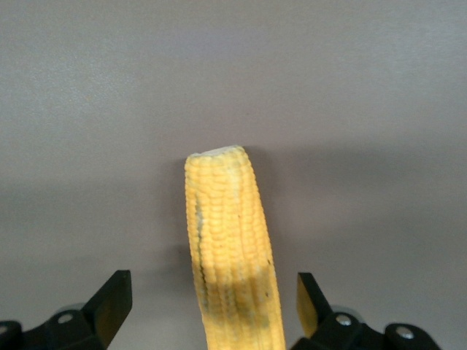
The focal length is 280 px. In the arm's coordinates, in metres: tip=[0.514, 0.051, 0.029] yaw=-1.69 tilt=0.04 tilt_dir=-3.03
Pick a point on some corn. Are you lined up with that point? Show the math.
Corn: at (232, 264)
Where the gripper would land: (216, 278)
Error right in the image ≈ 0.009 m
Error up in the image ≈ 0.015 m
Image right, in the arm's axes = (cos(yaw), sin(yaw)) = (cos(-1.69), sin(-1.69)) = (-0.119, -0.993)
Image up, in the arm's axes = (-sin(yaw), cos(yaw)) = (0.993, -0.119)
Move = error right * image right + error up * image up = 0.009 * (-0.119, -0.993) + 0.015 * (0.993, -0.119) = (0.014, -0.011) m
Target = tip + move = (0.514, 0.051) + (0.014, -0.011) = (0.528, 0.040) m
Distance to move = sqrt(0.014^2 + (-0.011)^2) = 0.018 m
Lined up (within 0.02 m)? 0.018 < 0.02, so yes
